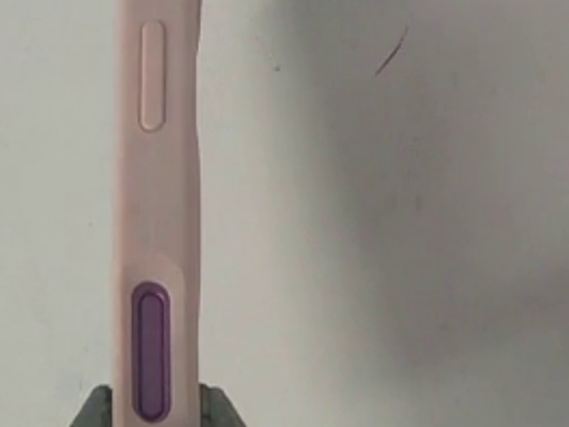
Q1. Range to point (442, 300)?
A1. 20.3cm

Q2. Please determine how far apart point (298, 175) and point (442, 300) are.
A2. 5.7cm

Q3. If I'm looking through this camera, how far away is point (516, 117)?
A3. 18.6cm

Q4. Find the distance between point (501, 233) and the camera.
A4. 19.1cm

